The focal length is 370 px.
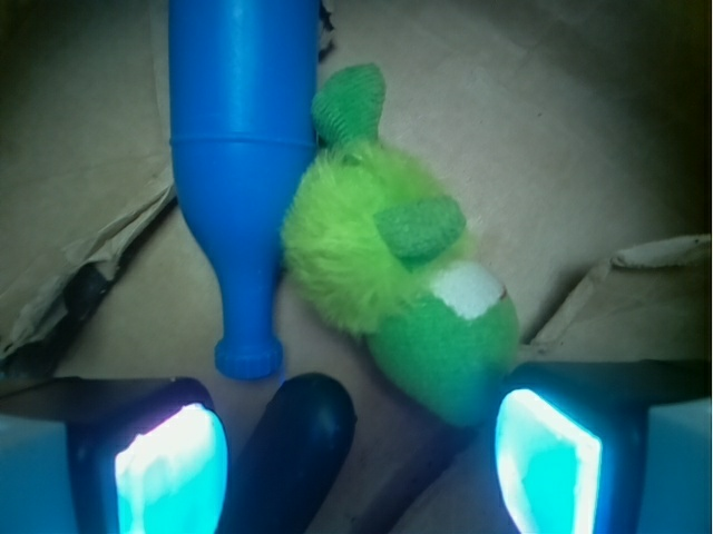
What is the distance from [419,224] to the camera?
0.063m

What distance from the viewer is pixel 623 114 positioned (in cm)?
9.3

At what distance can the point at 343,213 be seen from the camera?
68 millimetres

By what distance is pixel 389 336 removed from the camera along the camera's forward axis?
0.240ft

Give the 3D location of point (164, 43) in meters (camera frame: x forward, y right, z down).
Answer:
(0.104, -0.052, -0.068)

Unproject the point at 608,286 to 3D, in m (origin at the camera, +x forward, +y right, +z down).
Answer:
(0.095, 0.072, 0.004)

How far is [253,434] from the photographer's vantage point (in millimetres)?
93

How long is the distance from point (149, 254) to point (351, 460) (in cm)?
8.1

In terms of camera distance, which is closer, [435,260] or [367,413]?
[435,260]

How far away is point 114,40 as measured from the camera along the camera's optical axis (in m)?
0.105

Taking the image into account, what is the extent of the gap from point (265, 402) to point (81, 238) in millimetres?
64

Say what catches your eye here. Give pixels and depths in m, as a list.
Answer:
- blue bottle [241, 146]: 0.074 m

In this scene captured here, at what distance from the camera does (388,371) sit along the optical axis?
0.077m

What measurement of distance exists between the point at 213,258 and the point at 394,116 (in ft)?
0.206

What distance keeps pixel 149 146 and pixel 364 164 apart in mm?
70

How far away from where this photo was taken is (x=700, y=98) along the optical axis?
0.084m

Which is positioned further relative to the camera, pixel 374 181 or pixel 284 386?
pixel 284 386

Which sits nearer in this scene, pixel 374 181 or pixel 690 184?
pixel 374 181
